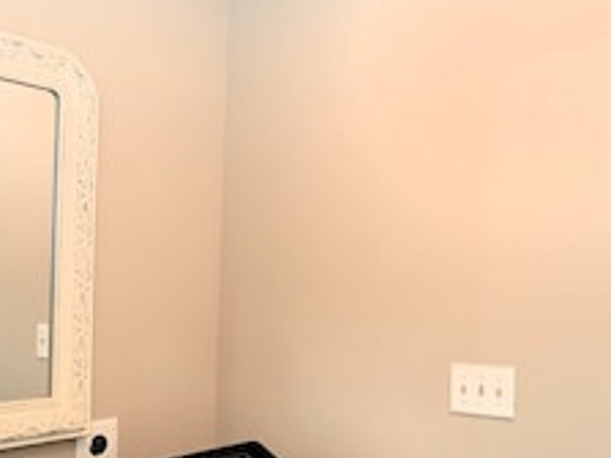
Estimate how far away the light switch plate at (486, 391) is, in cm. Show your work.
Opposite edges: (448, 391), (516, 391)
True size ≈ 15.3 cm
Size in the image = 516 − 448 = 68 px
Focal length ≈ 750 px
Distance from the camera = focal length × true size / size in the image = 750 × 15.3 / 68 = 168.8 cm
